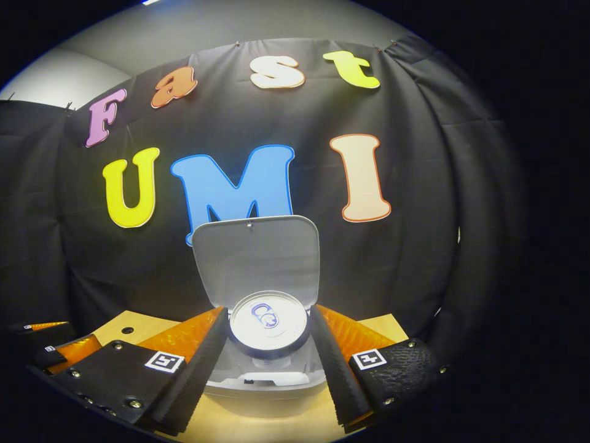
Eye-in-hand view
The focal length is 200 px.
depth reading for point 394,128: 54 centimeters
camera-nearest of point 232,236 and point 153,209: point 232,236
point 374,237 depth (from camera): 57 centimeters
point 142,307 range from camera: 51 centimeters
